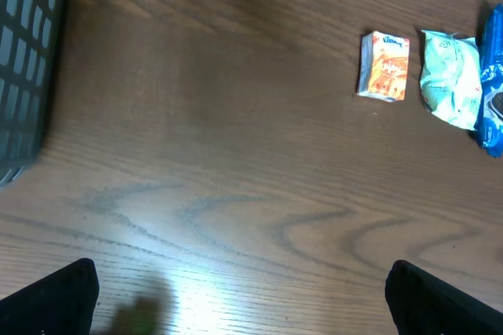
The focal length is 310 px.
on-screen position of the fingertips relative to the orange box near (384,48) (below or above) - below
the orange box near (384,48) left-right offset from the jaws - right 0.17 m
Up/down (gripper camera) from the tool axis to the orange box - up
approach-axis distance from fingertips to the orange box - 0.31 m
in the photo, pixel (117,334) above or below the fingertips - below
